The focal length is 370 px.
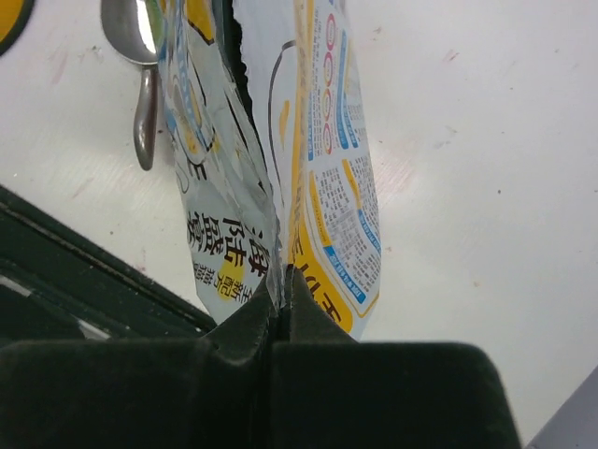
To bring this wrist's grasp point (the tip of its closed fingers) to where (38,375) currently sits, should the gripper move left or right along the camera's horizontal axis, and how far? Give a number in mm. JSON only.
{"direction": "left", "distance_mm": 17}

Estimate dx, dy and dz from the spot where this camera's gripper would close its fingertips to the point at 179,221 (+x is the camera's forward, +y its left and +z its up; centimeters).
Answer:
(25.2, 12.7, 2.5)

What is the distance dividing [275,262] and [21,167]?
383mm

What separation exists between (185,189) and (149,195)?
188 millimetres

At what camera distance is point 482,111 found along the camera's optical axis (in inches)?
15.79

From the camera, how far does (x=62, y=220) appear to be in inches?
15.46

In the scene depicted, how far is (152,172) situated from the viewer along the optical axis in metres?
0.39

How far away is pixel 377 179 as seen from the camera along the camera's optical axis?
40.7 centimetres

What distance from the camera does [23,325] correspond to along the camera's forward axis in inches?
16.13

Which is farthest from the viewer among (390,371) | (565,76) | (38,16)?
(565,76)

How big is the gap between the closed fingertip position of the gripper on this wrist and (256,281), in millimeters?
27

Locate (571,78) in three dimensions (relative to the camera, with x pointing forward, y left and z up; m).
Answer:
(0.401, -0.298, 0.164)

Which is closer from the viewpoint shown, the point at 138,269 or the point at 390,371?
the point at 390,371

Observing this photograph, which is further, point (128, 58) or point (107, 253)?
point (107, 253)

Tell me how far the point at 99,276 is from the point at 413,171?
370mm

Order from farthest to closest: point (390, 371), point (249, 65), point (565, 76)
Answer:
point (565, 76) > point (249, 65) > point (390, 371)

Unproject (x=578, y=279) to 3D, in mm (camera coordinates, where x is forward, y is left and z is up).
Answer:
(446, -341, -65)

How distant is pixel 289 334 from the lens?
8.3 centimetres

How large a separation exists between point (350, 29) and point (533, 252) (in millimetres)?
332

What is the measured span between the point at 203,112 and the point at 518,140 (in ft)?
1.25

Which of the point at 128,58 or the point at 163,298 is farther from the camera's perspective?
the point at 163,298

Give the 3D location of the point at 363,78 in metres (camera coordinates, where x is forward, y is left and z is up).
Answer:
(0.386, -0.065, 0.157)

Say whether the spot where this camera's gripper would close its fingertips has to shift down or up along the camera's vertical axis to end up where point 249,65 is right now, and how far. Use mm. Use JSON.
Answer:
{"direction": "up", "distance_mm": 72}

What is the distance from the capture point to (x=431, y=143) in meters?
0.40

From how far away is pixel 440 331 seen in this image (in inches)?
17.56

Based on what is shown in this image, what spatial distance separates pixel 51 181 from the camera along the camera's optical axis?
38.5 cm

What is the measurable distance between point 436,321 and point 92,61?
47.5cm
